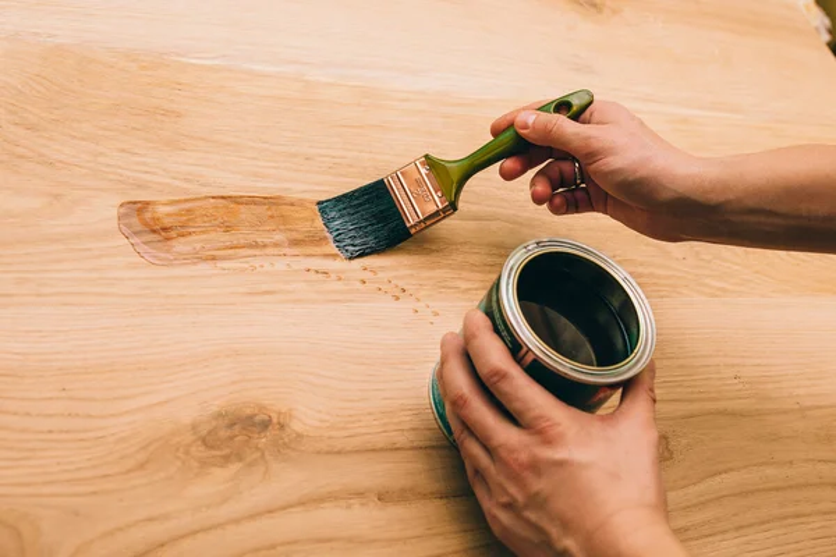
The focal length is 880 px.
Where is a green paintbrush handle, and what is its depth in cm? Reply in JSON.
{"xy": [500, 148], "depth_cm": 66.2}
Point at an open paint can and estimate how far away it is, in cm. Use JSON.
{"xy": [566, 322], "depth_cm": 56.6}
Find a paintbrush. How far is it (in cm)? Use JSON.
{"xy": [420, 192], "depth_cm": 65.4}
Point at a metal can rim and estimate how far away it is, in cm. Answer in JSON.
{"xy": [552, 354], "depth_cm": 49.9}
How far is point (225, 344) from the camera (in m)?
0.594
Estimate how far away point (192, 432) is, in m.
0.561
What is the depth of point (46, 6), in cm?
69.3
